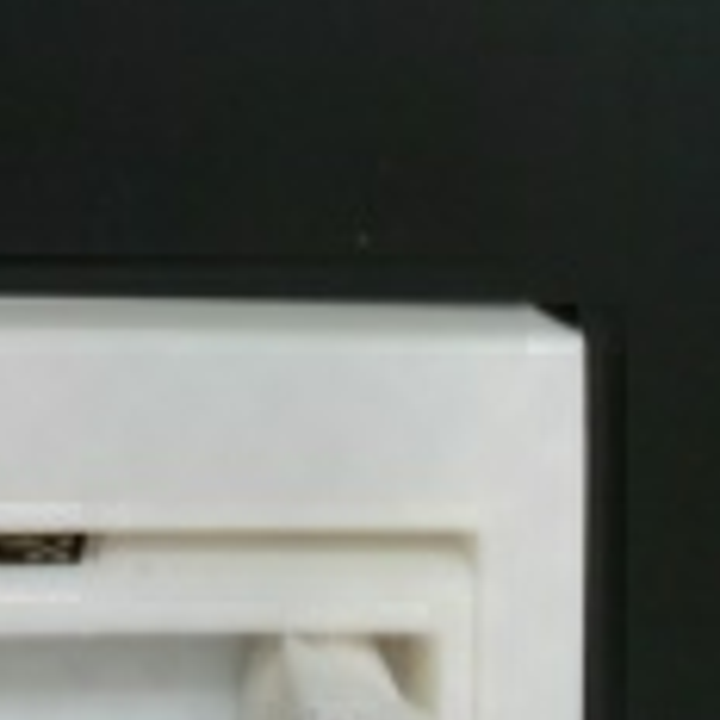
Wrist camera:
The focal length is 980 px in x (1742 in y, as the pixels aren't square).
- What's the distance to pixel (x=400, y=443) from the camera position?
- 18.0 centimetres
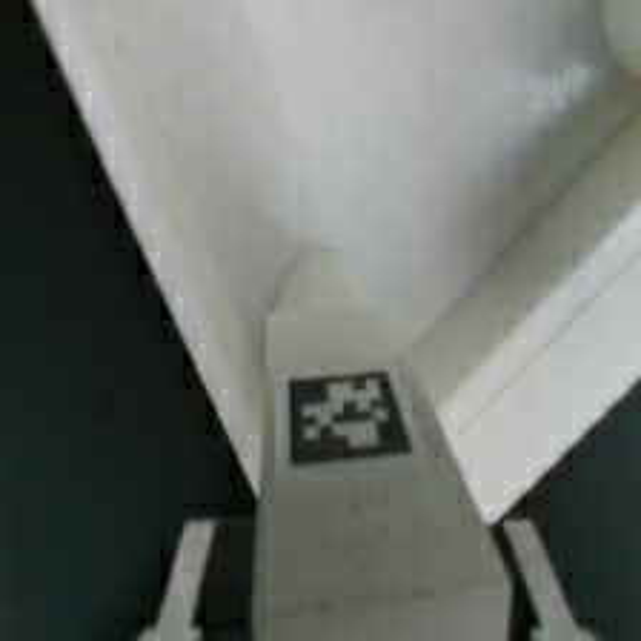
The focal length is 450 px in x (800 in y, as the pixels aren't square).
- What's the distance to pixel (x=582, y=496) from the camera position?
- 16.7 centimetres
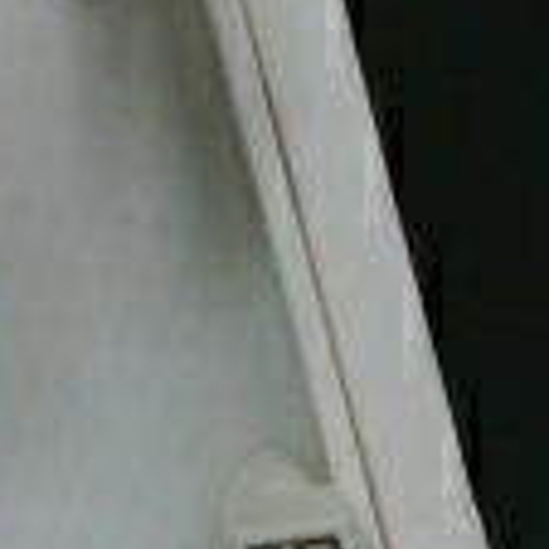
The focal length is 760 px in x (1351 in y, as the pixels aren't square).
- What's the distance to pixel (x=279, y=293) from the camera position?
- 21.6 centimetres
